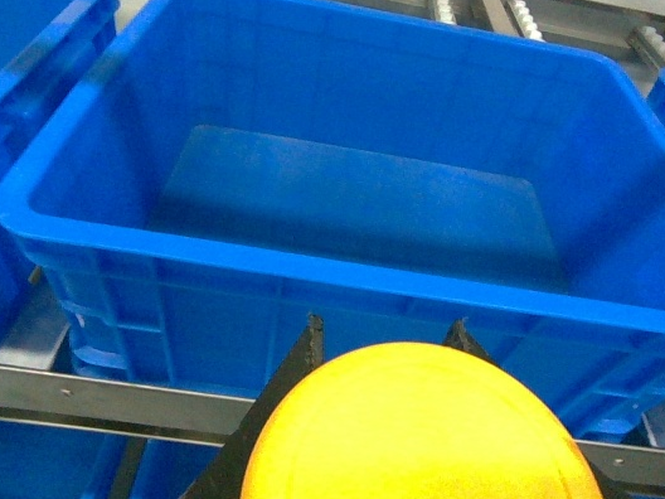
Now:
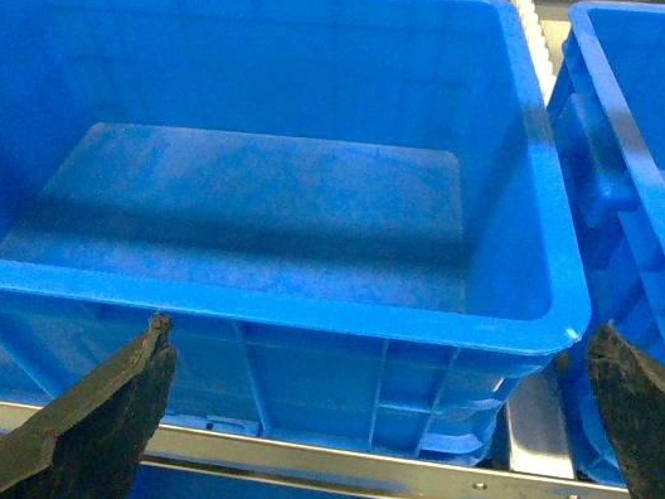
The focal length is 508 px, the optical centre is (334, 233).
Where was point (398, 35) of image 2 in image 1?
[516, 77]
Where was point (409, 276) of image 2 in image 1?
[520, 286]
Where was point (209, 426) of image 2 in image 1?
hidden
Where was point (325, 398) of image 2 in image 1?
[546, 387]
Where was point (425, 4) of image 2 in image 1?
[545, 55]
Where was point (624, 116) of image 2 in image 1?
out of view
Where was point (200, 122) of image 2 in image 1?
[304, 133]
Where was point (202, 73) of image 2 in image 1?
[324, 89]
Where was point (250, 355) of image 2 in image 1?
[525, 349]
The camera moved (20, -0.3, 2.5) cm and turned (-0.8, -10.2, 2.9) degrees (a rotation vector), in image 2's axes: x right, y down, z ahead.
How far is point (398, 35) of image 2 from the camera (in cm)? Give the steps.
Match in image 1: (516, 77)
Lens distortion: small
Without the rotation = (516, 77) rotated by (0.8, 10.2, -2.9) degrees = (618, 43)
Shift in x = 618 - 398 = 220 px
Pixels from centre = 618 - 334 = 284 px
Depth = (focal length · move right - pixels from centre · move ahead) / shift = (508 · 20 - 284 · 2.5) / 220 = (10160 - 710) / 220 = 9450 / 220 = 43.0 cm
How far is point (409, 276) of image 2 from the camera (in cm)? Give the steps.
Match in image 1: (520, 286)
Lens distortion: small
Without the rotation = (520, 286) rotated by (0.8, 10.2, -2.9) degrees = (633, 270)
Shift in x = 633 - 409 = 224 px
Pixels from centre = 633 - 334 = 299 px
Depth = (focal length · move right - pixels from centre · move ahead) / shift = (508 · 20 - 299 · 2.5) / 224 = (10160 - 747.5) / 224 = 9412.5 / 224 = 42.0 cm
